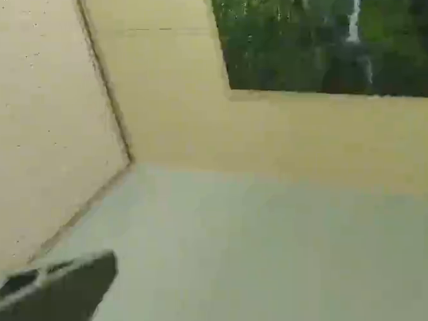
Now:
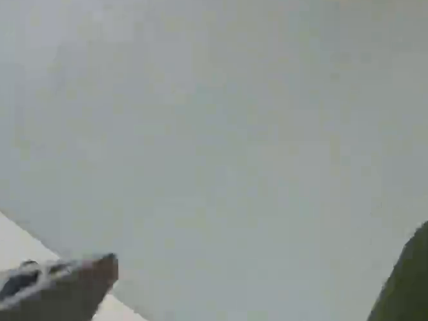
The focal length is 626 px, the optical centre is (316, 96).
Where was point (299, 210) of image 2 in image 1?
out of view
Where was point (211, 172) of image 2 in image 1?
out of view
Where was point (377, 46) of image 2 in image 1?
[426, 261]
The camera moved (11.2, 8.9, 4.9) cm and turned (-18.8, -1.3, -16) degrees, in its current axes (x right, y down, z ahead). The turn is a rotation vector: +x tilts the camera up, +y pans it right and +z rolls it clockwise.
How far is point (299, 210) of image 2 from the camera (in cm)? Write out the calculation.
In image 1: out of view, so can't triangulate
Depth by eye ≈ 127.8 cm
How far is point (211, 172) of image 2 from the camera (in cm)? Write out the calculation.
In image 1: out of view, so can't triangulate
Depth by eye ≈ 131.6 cm
